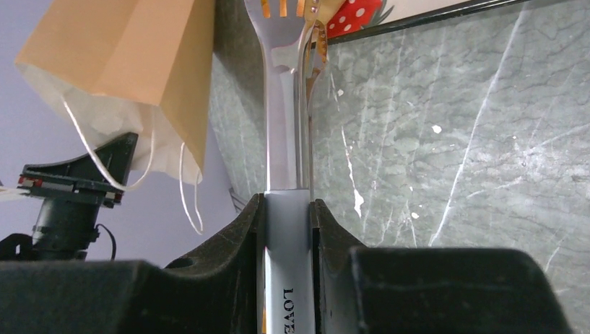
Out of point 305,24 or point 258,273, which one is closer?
point 258,273

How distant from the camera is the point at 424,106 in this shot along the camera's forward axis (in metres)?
0.240

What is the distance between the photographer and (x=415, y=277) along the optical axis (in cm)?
3.2

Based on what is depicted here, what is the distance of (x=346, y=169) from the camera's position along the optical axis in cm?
36.2

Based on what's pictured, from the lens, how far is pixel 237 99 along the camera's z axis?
56.2 centimetres

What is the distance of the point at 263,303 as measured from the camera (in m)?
0.122

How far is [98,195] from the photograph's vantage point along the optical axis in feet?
1.232

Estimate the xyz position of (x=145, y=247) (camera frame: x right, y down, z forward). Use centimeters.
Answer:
(-35.8, 19.4, 76.1)

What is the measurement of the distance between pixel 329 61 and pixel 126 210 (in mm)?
622

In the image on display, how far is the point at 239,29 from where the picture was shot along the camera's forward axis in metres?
0.455

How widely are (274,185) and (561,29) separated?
0.544 feet

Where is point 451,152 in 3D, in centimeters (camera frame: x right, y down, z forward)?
(12.0, -1.1, 23.6)

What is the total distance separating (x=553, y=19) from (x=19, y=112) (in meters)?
0.795

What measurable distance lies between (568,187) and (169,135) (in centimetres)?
40.3

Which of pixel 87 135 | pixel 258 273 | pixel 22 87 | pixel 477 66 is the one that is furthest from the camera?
pixel 22 87

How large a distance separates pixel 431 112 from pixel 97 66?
289 mm

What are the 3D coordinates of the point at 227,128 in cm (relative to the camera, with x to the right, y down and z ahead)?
(-14.3, -8.4, 67.4)

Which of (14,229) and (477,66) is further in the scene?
(14,229)

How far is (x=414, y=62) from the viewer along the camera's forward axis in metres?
0.233

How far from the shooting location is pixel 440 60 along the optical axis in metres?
0.215

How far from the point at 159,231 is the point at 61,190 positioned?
1.444 feet

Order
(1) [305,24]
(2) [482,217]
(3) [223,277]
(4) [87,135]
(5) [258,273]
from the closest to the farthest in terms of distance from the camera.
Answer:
(3) [223,277]
(5) [258,273]
(1) [305,24]
(2) [482,217]
(4) [87,135]

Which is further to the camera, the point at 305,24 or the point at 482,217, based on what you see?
the point at 482,217
